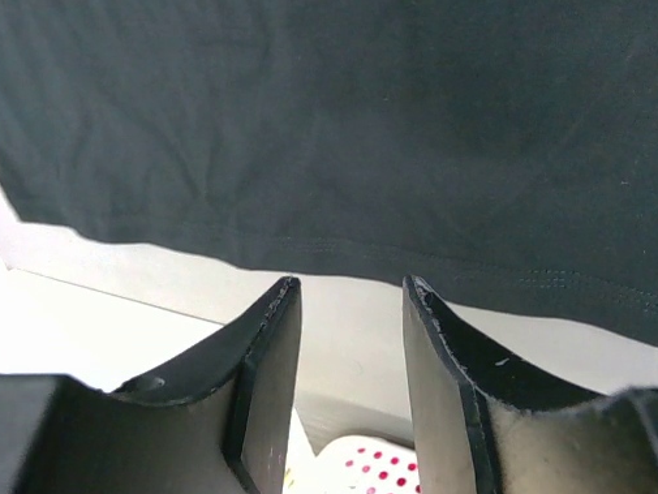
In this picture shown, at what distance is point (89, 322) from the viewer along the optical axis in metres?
0.396

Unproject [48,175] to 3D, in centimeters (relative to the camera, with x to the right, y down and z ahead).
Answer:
(-18.1, -4.7, 33.2)

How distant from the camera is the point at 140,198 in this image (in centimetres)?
28.5

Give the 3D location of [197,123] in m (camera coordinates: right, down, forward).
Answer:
(-0.060, -0.057, 0.232)

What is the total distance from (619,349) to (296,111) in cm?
15.4

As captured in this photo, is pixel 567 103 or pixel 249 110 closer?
pixel 567 103

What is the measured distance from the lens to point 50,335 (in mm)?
395

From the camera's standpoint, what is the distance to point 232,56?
0.654 ft

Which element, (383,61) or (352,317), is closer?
(383,61)

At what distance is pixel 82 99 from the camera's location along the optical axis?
269 millimetres

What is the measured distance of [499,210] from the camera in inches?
6.89

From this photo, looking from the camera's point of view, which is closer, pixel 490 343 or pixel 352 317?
pixel 490 343

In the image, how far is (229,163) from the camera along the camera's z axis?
23.4 cm

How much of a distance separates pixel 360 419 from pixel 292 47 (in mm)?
231

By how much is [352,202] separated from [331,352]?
0.118 m

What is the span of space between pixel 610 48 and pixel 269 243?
0.162 meters

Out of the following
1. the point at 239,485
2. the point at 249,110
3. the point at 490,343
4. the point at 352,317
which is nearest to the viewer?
the point at 239,485

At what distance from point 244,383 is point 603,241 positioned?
13.4 cm

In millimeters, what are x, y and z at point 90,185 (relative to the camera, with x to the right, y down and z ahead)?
(-143, -37, 308)

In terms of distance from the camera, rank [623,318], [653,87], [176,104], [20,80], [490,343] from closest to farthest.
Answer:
[490,343] → [653,87] → [623,318] → [176,104] → [20,80]

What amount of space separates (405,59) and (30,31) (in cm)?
20.9

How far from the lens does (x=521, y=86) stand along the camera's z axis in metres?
0.148

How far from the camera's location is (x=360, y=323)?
266 mm
